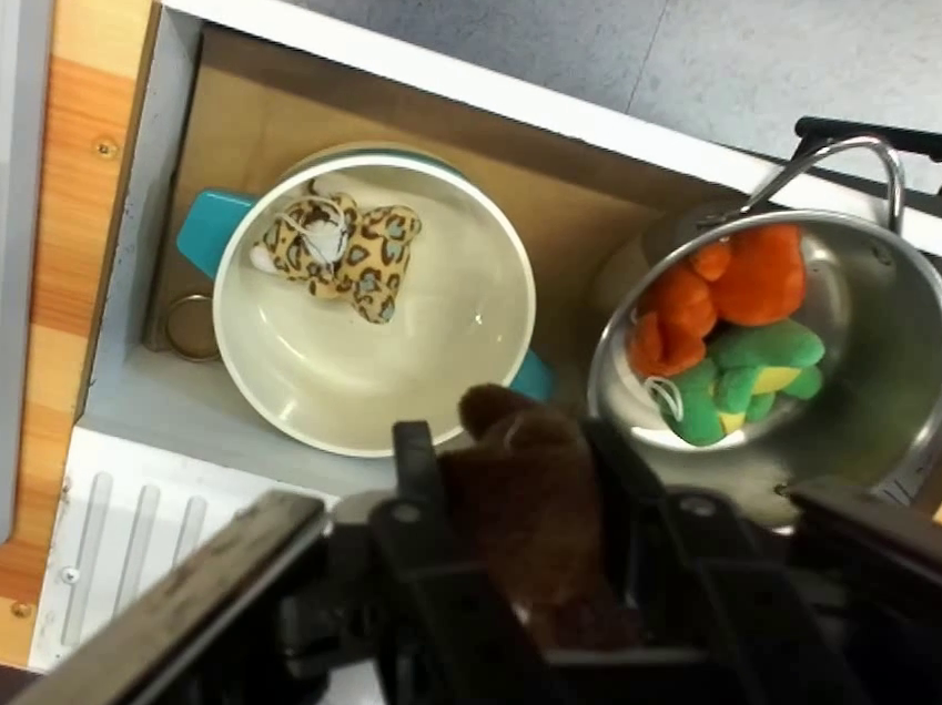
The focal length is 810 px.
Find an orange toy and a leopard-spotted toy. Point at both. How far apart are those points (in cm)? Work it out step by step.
Orange toy: at (739, 284), depth ≈ 30.1 cm
Leopard-spotted toy: at (334, 245), depth ≈ 33.0 cm
Offset across the image ≈ 15.3 cm
Depth offset = 33.0 − 30.1 = 2.9 cm
Straight-line distance = √(offset across the image² + depth offset²) = √(15.3² + 2.9²) = 15.6 cm
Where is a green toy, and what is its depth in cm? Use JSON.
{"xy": [763, 358], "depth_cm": 31.6}
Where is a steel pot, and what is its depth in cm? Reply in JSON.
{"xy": [877, 308], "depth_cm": 31.1}
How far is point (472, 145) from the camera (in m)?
0.344
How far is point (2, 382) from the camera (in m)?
0.277
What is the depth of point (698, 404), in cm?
32.6
